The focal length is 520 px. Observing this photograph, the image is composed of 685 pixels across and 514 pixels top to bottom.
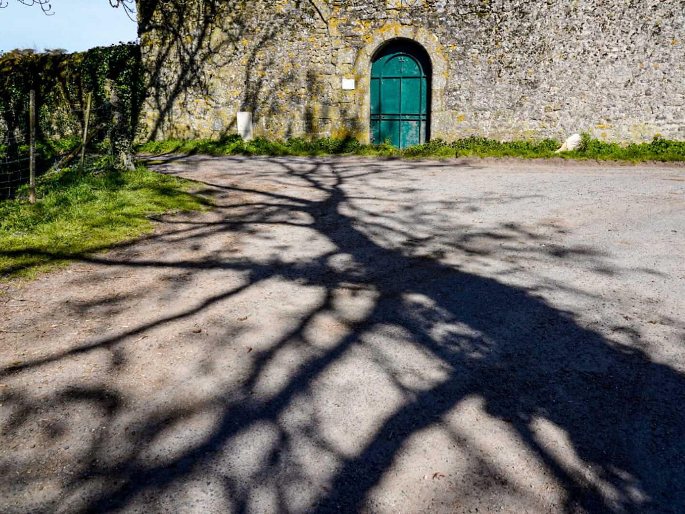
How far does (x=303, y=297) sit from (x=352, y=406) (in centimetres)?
157

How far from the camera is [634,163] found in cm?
1119

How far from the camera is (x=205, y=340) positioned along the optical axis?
11.6ft

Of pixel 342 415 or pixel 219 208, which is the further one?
pixel 219 208

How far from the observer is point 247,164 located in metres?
11.6

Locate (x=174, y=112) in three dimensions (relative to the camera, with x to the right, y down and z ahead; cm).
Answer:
(-494, -425, 1530)

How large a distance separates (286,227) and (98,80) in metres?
13.5

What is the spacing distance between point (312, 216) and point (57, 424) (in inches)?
178

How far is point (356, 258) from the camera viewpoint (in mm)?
5252

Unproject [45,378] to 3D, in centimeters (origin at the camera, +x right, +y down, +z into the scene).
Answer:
(-176, 72, 311)

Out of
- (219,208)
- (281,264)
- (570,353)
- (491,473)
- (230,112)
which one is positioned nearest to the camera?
(491,473)

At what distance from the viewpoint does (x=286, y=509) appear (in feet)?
7.05

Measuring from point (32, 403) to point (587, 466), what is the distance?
9.45ft

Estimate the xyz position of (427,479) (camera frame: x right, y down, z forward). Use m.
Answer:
(0.38, 1.00, 2.30)

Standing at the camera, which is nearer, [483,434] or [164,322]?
[483,434]

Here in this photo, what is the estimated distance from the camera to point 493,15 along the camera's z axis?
1232cm

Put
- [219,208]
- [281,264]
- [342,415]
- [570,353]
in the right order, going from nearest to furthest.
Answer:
[342,415], [570,353], [281,264], [219,208]

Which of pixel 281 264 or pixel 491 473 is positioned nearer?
pixel 491 473

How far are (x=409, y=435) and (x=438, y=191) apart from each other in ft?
19.9

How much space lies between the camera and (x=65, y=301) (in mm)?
4218

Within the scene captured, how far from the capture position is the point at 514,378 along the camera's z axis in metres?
3.05

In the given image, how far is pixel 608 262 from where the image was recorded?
16.1ft

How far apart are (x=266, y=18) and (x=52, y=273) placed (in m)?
11.1
